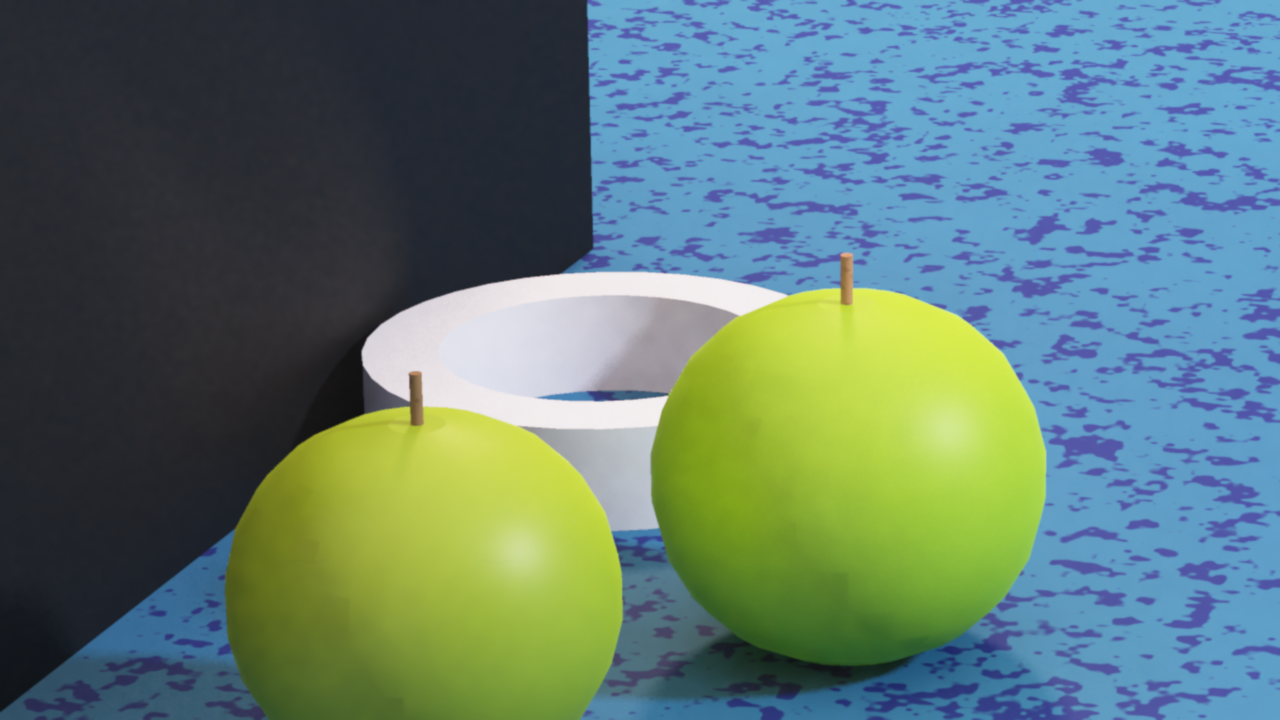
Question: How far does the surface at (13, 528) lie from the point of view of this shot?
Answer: 35.4 in

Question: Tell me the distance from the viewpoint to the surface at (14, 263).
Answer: 35.0 in

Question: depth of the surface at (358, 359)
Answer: 41.3 in

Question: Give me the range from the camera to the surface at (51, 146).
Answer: 35.4 in

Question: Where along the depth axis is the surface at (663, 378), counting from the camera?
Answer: 42.3 in

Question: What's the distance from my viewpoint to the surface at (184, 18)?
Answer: 37.3 in

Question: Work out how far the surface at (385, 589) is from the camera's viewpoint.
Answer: 32.5 in

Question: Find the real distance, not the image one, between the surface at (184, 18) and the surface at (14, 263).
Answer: 3.3 in

